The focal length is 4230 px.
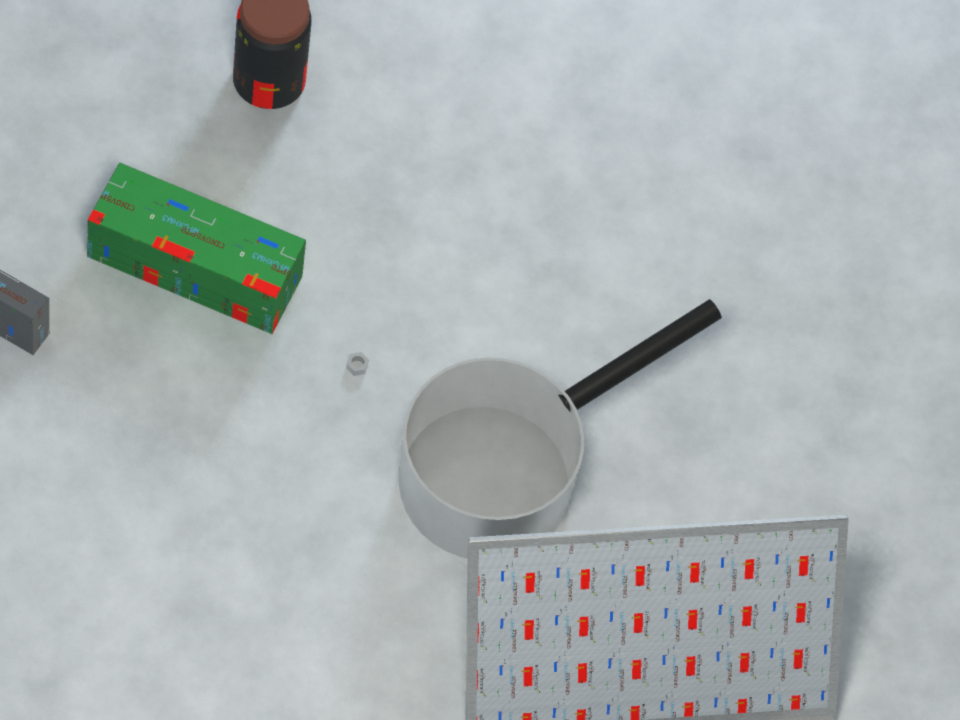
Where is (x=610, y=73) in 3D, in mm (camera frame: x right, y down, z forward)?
(131, -289, 4261)

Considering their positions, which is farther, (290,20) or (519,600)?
(290,20)

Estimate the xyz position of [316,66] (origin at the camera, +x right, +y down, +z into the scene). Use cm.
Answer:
(-16.4, -29.4, 423.5)

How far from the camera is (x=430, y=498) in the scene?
3.924 metres

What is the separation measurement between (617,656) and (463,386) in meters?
0.322

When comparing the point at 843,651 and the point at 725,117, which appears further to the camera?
the point at 725,117

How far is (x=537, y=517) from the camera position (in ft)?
12.900

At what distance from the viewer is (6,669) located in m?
3.900

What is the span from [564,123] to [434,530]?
1.605 feet

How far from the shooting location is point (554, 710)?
389.1 centimetres

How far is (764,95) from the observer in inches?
167.90

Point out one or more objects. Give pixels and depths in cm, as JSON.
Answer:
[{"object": "jar", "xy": [271, 51], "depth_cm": 410.5}, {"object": "nut", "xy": [357, 358], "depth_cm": 407.8}]

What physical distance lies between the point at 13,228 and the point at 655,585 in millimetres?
751

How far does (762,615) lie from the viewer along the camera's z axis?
152.45 inches

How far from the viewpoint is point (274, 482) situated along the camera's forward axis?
4.014m

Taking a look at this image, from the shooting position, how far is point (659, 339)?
13.098ft

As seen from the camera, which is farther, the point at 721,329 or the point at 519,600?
the point at 721,329

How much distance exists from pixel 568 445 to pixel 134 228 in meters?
0.464
